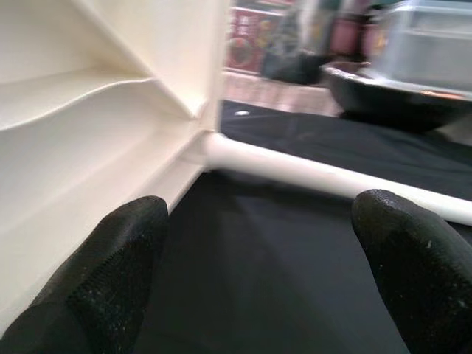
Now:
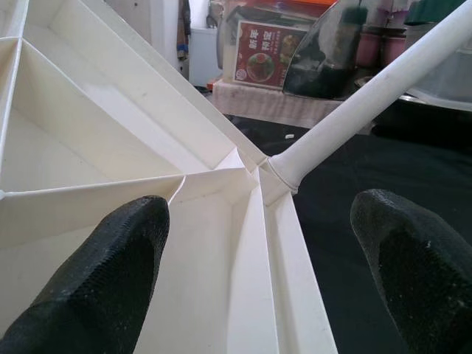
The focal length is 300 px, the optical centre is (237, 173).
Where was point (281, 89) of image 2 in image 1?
[258, 74]
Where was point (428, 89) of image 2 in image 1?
[385, 72]
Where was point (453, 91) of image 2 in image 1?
[406, 72]
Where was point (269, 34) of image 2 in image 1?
[246, 18]
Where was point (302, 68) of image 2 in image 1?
[277, 54]
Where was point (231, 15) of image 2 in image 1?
out of view
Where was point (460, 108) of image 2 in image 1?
[411, 89]
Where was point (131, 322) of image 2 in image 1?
on the gripper
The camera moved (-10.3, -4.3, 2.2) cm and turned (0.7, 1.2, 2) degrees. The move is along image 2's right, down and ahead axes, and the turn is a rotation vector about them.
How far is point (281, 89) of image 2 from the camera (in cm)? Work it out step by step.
In image 1: (258, 74)
Lens distortion: small
Without the rotation = (258, 74) rotated by (-0.7, -1.2, -2) degrees = (248, 78)
Parallax in x = 248 − 281 = -33 px
Pixels from centre = 248 − 237 = 11 px
Depth = (focal length × move right − pixels from centre × move ahead) ÷ parallax = (300 × (-10.3) − 11 × 2.2) ÷ (-33) = (-3090 − 24.2) ÷ (-33) = -3114.2 ÷ (-33) = 94.4 cm
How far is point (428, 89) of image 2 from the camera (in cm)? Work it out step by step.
In image 1: (385, 72)
Lens distortion: small
Without the rotation = (385, 72) rotated by (-0.7, -1.2, -2) degrees = (373, 72)
Parallax in x = 373 − 428 = -55 px
Pixels from centre = 373 − 237 = 136 px
Depth = (focal length × move right − pixels from centre × move ahead) ÷ parallax = (300 × (-10.3) − 136 × 2.2) ÷ (-55) = (-3090 − 299.2) ÷ (-55) = -3389.2 ÷ (-55) = 61.6 cm
